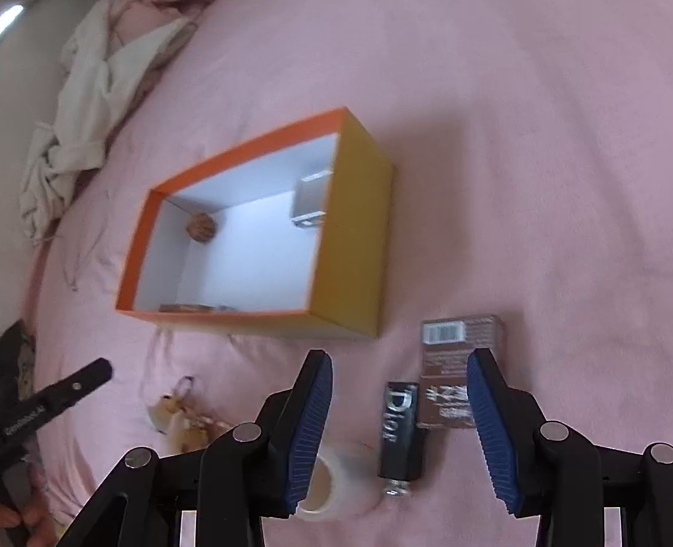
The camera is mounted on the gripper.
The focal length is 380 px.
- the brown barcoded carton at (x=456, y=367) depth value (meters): 0.178
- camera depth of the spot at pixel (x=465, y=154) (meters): 0.233
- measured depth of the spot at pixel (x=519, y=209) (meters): 0.200
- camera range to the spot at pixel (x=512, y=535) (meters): 0.146
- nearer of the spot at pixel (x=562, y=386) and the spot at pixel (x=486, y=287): spot at pixel (x=562, y=386)
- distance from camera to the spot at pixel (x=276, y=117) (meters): 0.379
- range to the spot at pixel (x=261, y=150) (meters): 0.284
